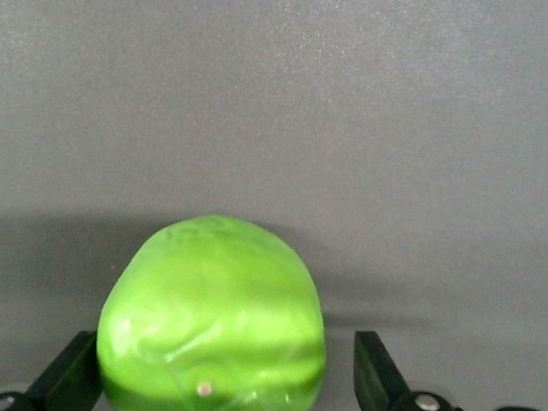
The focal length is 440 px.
Input: In this picture, how far from the camera is the point at (x=351, y=42)?
Output: About 181 mm.
Input: Depth estimate for the apple at pixel (x=211, y=332), please.
Output: Depth: 117 mm.
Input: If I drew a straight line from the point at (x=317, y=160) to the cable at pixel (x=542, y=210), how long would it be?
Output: No cable in view, so I can't say.
